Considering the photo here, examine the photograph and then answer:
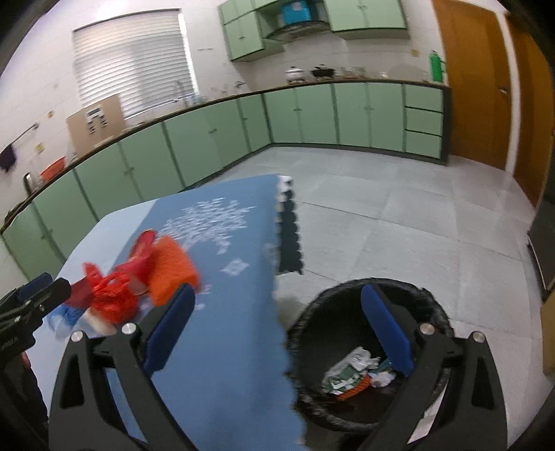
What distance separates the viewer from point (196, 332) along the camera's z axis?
188 mm

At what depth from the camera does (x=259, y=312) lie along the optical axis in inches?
7.94

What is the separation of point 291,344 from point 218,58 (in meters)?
3.149

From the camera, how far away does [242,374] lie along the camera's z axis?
0.484 feet

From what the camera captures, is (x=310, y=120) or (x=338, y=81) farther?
(x=310, y=120)

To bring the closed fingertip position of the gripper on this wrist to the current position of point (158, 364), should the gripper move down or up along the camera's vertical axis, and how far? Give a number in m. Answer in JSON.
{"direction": "down", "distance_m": 0.019}

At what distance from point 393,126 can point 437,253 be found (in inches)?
55.73

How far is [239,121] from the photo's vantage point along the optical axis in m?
2.131

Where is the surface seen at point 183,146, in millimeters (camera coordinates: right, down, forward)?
(-875, -739, 1707)

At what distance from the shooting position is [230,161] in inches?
86.54

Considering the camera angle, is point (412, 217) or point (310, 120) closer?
point (412, 217)

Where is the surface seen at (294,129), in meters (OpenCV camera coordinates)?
(0.184, -1.165, 2.335)

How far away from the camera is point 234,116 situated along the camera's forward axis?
205.5cm

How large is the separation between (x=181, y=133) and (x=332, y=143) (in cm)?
156.3

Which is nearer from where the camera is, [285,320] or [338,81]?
[285,320]

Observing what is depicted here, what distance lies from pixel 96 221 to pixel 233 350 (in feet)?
5.765

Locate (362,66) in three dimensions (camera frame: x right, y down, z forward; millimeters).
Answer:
(967, -1860, 1783)

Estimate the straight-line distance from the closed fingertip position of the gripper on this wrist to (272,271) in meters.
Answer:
0.142

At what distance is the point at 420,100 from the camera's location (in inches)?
51.75

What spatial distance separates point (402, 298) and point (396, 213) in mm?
838

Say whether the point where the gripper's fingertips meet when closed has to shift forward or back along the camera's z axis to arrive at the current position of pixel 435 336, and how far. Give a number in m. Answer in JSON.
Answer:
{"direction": "back", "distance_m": 0.073}

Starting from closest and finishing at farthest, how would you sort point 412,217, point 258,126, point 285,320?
point 285,320 → point 412,217 → point 258,126

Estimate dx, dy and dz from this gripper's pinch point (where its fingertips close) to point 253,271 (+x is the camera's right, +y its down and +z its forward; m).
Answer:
(-0.031, 0.016, 0.115)

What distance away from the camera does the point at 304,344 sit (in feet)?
1.288

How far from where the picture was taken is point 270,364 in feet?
0.536

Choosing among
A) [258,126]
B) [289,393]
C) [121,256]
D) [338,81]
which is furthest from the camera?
[258,126]

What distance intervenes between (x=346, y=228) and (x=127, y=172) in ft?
5.453
